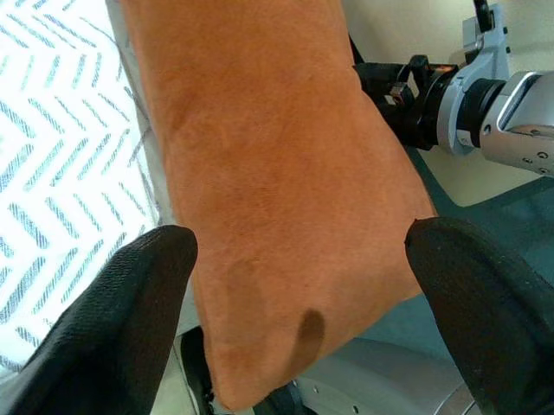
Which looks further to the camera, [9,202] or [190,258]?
[9,202]

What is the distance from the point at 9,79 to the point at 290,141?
0.189 m

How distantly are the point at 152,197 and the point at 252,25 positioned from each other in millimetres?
131

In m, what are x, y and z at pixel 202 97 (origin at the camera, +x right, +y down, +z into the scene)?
(-0.042, -0.061, 0.192)

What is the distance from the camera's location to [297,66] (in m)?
0.207

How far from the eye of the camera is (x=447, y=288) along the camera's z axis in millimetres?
82

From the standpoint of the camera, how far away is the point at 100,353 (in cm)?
5.7

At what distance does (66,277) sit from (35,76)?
138 millimetres

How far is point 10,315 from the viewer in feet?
0.622

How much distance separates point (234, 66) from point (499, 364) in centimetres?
18.4

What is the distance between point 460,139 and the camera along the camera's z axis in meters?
0.256

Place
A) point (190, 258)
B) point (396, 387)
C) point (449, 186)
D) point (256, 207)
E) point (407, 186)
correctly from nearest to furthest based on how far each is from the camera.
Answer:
1. point (190, 258)
2. point (256, 207)
3. point (407, 186)
4. point (396, 387)
5. point (449, 186)

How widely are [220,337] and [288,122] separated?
0.120 meters

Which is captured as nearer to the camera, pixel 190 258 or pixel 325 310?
pixel 190 258

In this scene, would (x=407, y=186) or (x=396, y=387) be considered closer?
(x=407, y=186)

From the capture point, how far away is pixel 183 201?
0.184 m

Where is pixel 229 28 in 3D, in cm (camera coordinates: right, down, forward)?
(-2.9, -10.3, 20.1)

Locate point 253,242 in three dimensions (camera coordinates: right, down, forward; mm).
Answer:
(-14, 18, 179)

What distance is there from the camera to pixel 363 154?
214 mm

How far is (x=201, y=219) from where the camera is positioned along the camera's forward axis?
17.9cm

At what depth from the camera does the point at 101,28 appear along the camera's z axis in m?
0.274

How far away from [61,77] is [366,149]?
0.705ft

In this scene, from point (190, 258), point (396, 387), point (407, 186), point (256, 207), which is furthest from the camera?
point (396, 387)
